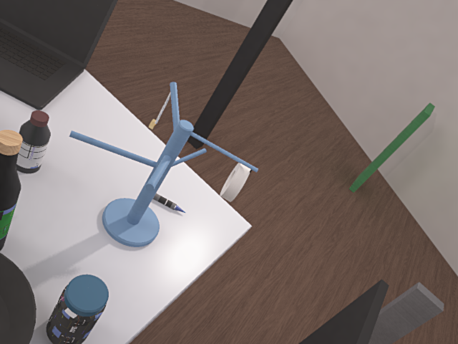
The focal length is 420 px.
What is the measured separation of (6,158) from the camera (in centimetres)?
54.9

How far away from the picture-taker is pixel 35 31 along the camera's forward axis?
108.9 cm

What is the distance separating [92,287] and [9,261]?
5.68 inches

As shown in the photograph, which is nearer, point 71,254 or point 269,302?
point 71,254

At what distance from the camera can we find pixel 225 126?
2844 mm

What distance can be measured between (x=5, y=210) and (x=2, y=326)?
165 millimetres

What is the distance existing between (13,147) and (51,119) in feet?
1.407

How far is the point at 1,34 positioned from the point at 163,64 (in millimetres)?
2021

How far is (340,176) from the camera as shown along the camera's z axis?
316.6cm

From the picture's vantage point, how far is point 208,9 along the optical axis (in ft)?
13.740

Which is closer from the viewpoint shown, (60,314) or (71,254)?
(60,314)

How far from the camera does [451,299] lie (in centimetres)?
273.3

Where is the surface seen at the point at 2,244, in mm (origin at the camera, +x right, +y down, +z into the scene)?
(-359, 114, 667)

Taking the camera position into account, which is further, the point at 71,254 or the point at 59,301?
the point at 71,254

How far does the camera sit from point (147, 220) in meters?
0.856

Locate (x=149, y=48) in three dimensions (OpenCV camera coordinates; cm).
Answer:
(-58.4, -90.3, 308.3)

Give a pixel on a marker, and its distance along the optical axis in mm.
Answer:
(167, 203), 922 mm

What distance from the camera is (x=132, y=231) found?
818 millimetres
